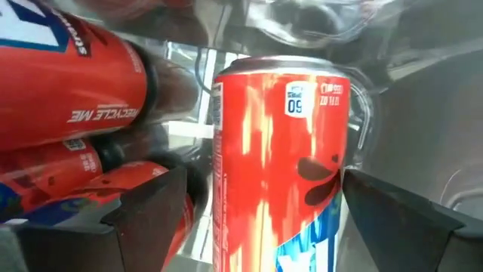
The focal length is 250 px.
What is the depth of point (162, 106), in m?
0.145
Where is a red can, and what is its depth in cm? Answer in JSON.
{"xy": [279, 152], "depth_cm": 8.4}
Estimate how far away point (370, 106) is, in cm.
13.5
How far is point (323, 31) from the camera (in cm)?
12.9
